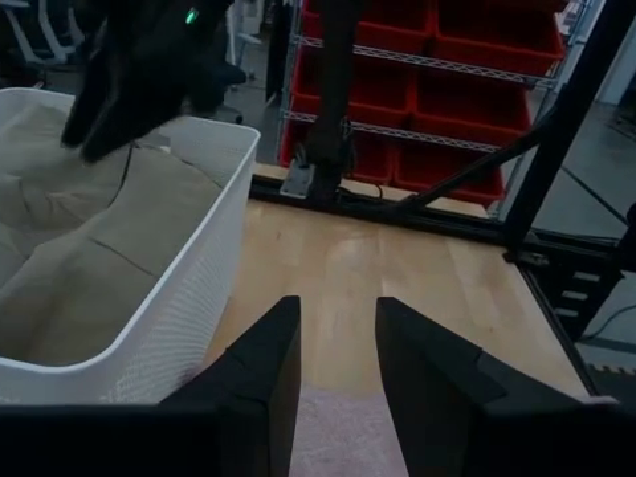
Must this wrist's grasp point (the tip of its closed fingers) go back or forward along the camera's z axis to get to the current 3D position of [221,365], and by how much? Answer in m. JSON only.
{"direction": "back", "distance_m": 0.041}

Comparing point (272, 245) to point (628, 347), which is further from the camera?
point (628, 347)

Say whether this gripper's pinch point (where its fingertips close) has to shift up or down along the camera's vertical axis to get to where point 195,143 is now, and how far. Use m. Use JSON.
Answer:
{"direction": "up", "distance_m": 0.127}

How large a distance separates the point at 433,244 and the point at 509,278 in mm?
139

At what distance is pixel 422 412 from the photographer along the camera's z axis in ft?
0.252

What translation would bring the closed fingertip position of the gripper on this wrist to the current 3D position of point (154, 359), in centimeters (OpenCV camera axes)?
(-10.5, 5.3, 14.4)

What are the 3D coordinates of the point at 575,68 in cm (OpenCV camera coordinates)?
(39.7, -26.3, 67.5)

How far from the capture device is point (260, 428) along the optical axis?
0.053 metres

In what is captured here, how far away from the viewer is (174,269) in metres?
0.246

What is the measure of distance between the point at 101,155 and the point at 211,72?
10.7cm

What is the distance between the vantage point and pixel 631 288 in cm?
263.0

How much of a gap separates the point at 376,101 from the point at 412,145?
282 mm

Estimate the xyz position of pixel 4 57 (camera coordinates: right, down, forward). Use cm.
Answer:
(-173.4, -100.1, 229.3)

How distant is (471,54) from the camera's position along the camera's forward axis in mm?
1942

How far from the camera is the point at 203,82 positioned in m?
0.314

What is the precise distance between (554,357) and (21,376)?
24.27 inches

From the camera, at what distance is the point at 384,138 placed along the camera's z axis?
2.169m

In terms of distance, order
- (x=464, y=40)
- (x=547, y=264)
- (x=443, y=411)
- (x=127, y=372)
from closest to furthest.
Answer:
(x=443, y=411) < (x=127, y=372) < (x=547, y=264) < (x=464, y=40)

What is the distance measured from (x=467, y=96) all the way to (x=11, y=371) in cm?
230.5

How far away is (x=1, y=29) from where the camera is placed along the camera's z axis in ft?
7.315

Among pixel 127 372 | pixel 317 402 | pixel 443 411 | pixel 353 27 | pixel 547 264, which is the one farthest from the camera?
pixel 547 264

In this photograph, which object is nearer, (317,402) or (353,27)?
(317,402)

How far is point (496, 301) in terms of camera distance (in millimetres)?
676

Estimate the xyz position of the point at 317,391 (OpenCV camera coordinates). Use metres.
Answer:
(-0.001, 0.118, 0.328)

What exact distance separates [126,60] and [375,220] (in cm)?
58.3

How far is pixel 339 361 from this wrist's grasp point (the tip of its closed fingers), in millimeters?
413

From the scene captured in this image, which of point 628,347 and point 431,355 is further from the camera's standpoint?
point 628,347
